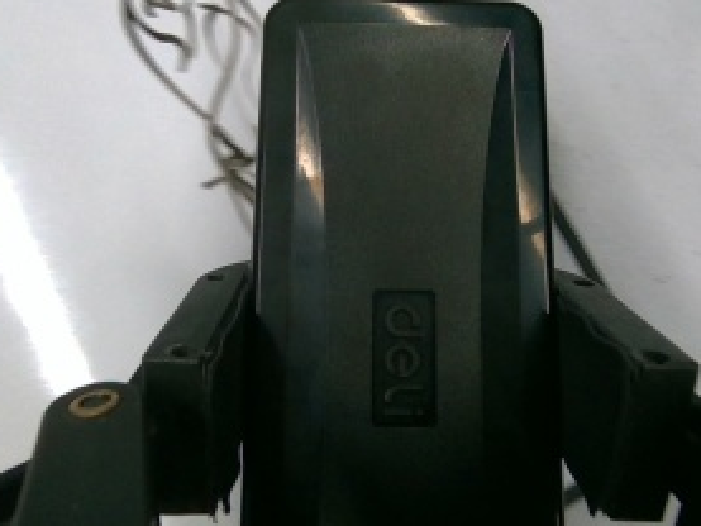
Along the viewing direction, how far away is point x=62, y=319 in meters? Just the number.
0.111
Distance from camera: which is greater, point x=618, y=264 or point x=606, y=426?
point x=618, y=264
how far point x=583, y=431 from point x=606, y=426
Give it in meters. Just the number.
0.005
